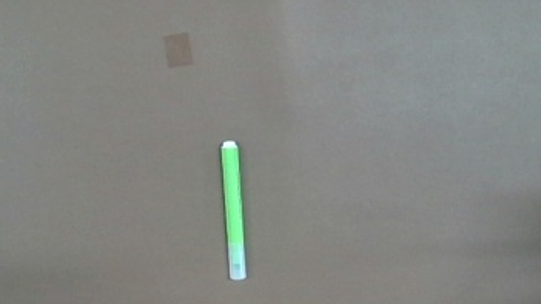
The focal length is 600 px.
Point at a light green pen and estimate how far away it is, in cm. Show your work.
Position in the image: (228, 150)
Edges: (229, 141), (238, 279)
Size in the image = sqrt((238 - 229)^2 + (279 - 141)^2) = 138 px
Physical size ≈ 13.4 cm
Depth = focal length * physical size / size in the image = 600 * 13.4 / 138 = 58.3 cm
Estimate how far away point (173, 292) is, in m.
0.586
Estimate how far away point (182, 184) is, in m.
0.576
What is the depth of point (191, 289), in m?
0.586
